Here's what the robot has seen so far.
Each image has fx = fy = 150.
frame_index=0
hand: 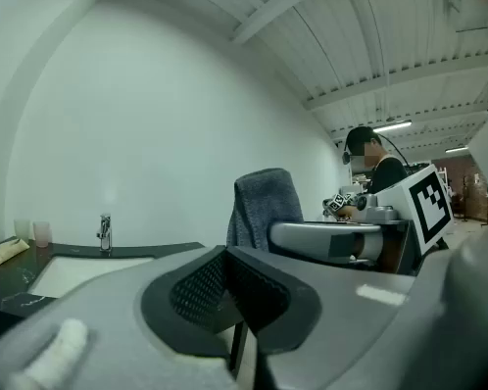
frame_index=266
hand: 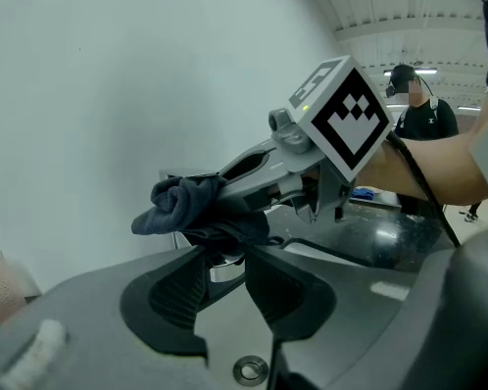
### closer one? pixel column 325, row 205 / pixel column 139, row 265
pixel column 139, row 265

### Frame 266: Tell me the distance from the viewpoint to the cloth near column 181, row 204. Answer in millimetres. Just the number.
112

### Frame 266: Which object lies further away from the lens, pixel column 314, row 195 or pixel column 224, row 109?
pixel column 224, row 109

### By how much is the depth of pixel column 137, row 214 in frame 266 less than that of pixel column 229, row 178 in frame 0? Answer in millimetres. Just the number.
847

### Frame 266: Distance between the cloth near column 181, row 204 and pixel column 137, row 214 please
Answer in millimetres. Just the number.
150

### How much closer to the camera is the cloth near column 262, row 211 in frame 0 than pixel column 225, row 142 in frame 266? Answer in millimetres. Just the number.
151

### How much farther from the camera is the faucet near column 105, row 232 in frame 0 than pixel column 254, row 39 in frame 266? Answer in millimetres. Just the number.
151

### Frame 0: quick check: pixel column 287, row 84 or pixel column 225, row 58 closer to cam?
pixel column 225, row 58

